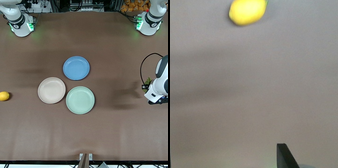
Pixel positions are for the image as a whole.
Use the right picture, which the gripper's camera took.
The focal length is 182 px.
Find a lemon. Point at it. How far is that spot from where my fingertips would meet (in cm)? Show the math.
Where the fingertips would meet: pixel (223, 146), depth ≈ 16.4 cm
Lemon: pixel (247, 9), depth ≈ 39.0 cm
Ahead = object depth − fingertip depth = 39.0 − 16.4 = 22.6 cm
Right of the fingertips ≈ 3.6 cm
Down from the fingertips ≈ -21.3 cm
Total distance = √(ahead² + right² + down²) = √(22.6² + 3.6² + (-21.3)²) = 31.3 cm
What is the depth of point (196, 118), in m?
0.537
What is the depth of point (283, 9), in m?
0.444
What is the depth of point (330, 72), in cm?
49.7
